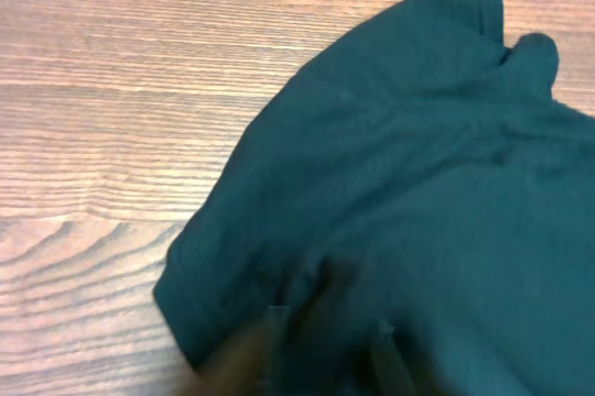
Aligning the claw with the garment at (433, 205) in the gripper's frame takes 71 millimetres right and 35 millimetres down.
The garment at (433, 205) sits 236 millimetres from the camera.
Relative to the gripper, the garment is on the right.
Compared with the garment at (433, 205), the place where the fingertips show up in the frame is lower.
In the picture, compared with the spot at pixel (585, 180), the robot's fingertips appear lower.
